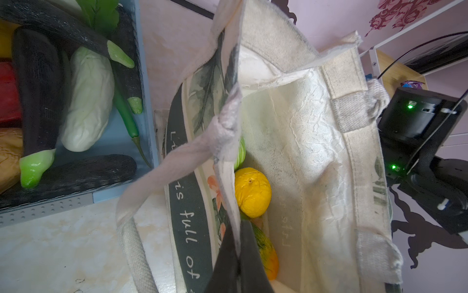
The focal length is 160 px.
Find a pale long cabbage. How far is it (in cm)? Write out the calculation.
Position in the image: (86, 119)
Edge pixels: (83, 150), (95, 52)
Size in pixels = sqrt((95 - 83)**2 + (150 - 52)**2) = 99 px
Physical size ~ 12.1 cm
Distance from the camera = focal length * physical size / size in pixels = 160 * 12.1 / 99 = 19.6 cm
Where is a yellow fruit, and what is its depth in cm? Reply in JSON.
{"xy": [252, 187], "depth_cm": 24.4}
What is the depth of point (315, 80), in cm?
17.0
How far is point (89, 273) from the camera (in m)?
0.217
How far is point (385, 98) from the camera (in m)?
0.149
